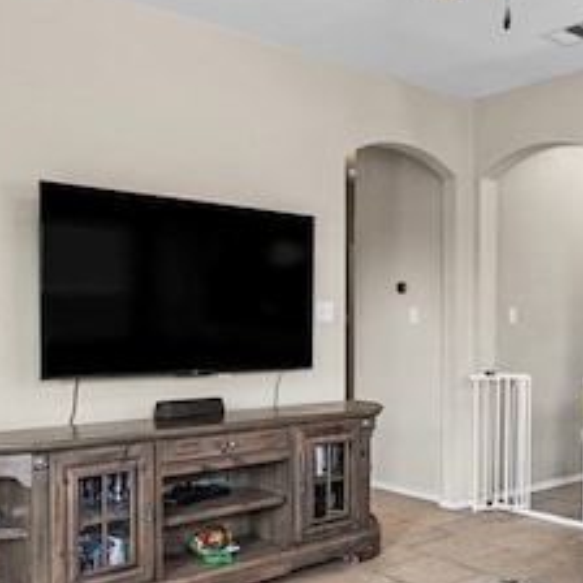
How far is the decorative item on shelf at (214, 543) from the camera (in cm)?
339.1
